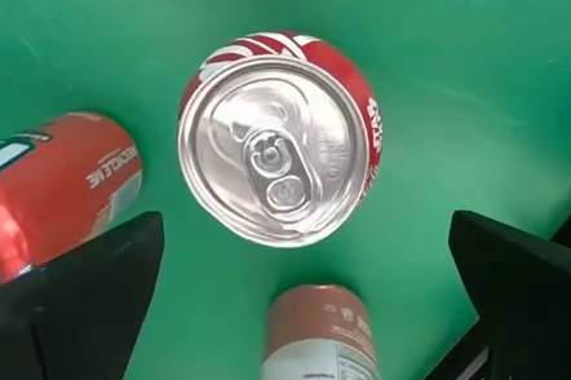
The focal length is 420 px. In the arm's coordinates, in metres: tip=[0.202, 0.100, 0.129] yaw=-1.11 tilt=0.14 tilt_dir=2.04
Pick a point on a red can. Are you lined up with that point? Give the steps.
Red can: at (279, 137)
Where the gripper would land: (319, 215)
Error right in the picture ≈ -0.012 m
Error up in the picture ≈ 0.021 m
Picture right, in the arm's axes = (cos(yaw), sin(yaw)) = (cos(-1.11), sin(-1.11)) = (0.445, -0.896)
Picture up, in the arm's axes = (-sin(yaw), cos(yaw)) = (0.896, 0.445)
Move = error right × picture right + error up × picture up = -0.012 × (0.445, -0.896) + 0.021 × (0.896, 0.445) = (0.013, 0.020) m
Target = tip + move = (0.202, 0.100) + (0.013, 0.020) = (0.215, 0.120) m
Distance to move = √(0.013² + 0.020²) = 0.024 m
Lined up (within 0.02 m)? 0.024 ≥ 0.02, so no
